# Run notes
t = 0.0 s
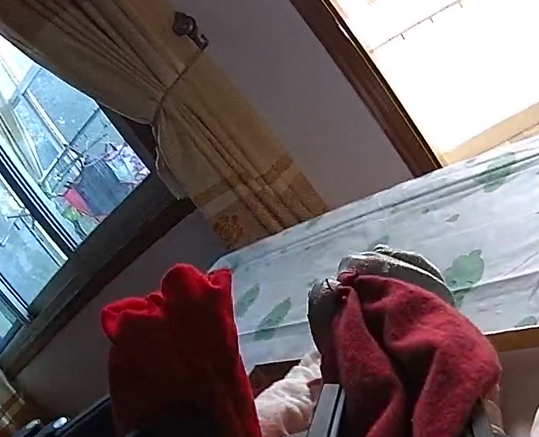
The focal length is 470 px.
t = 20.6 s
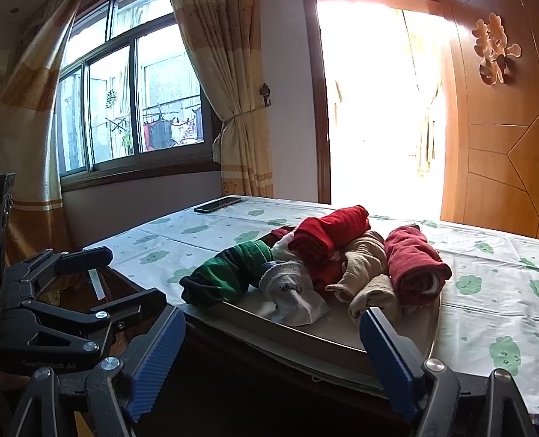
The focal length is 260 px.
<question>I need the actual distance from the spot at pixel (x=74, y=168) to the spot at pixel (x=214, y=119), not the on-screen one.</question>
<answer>1.39 meters.</answer>
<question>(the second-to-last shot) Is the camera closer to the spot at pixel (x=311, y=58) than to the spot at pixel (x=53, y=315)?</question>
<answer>Yep.</answer>
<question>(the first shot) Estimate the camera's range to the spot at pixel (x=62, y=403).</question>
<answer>1.82 meters.</answer>
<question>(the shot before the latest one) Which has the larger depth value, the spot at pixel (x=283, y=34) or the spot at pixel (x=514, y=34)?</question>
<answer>The spot at pixel (x=514, y=34).</answer>
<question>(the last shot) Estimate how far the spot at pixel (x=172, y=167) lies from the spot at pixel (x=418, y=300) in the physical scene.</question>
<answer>1.44 meters.</answer>
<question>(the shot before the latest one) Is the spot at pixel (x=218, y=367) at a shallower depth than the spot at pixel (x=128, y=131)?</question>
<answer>Yep.</answer>
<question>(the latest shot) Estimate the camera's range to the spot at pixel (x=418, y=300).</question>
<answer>0.24 meters.</answer>
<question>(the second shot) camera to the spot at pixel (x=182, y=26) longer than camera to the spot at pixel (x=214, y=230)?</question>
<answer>Yep.</answer>
